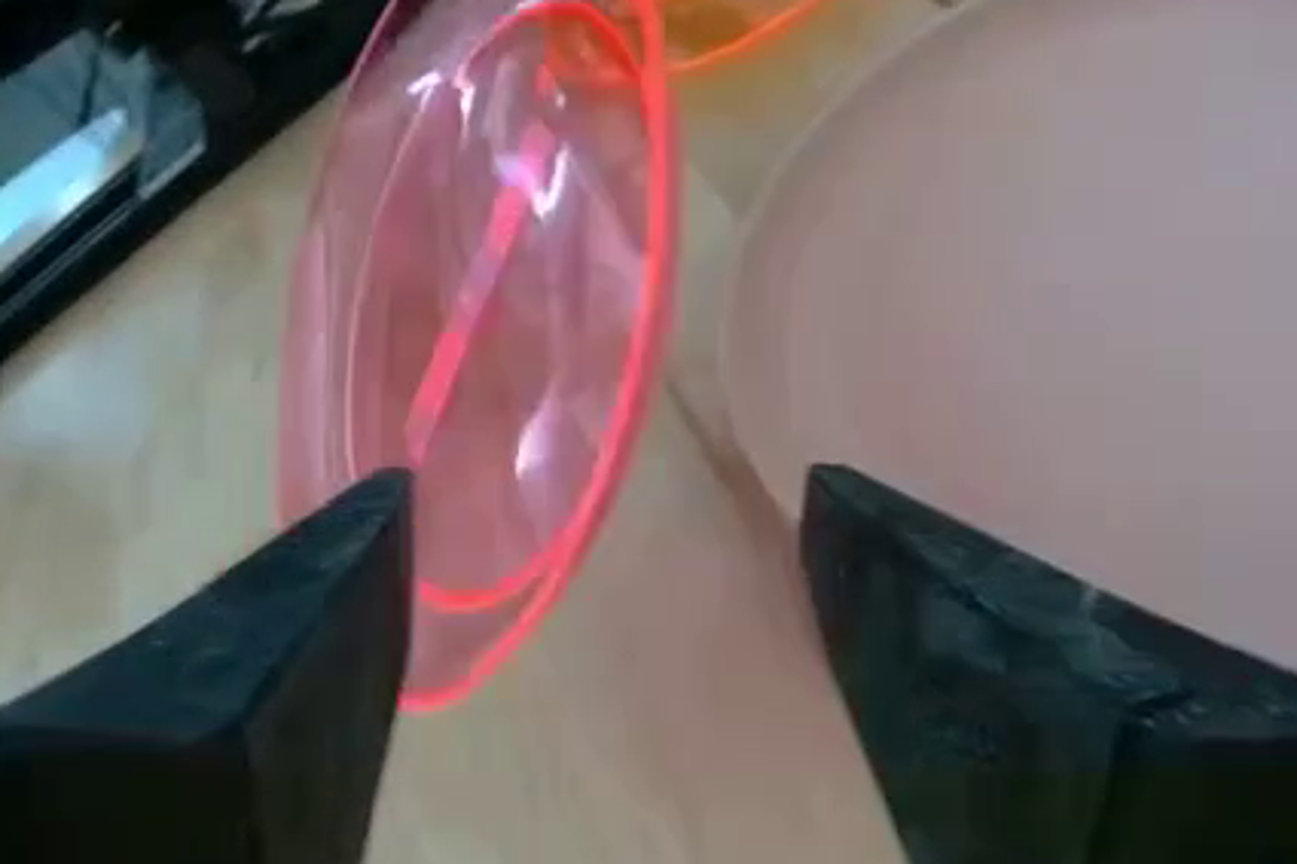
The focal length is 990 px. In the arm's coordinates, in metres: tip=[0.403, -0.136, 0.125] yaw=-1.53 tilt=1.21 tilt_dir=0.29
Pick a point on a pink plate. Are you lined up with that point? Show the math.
Pink plate: at (492, 319)
Where the gripper would land if it went straight down: (938, 851)
Error right in the picture ≈ -0.027 m
Error up in the picture ≈ 0.062 m
Picture right, in the arm's axes = (cos(yaw), sin(yaw)) = (cos(-1.53), sin(-1.53)) = (0.041, -0.999)
Picture up, in the arm's axes = (-sin(yaw), cos(yaw)) = (0.999, 0.041)
Move = error right · picture right + error up · picture up = -0.027 · (0.041, -0.999) + 0.062 · (0.999, 0.041) = (0.061, 0.030) m
Goal = tip + move = (0.403, -0.136) + (0.061, 0.030) = (0.464, -0.106) m
Distance to move = √(0.061² + 0.030²) = 0.068 m
Lined up (within 0.02 m)? 0.068 ≥ 0.02, so no
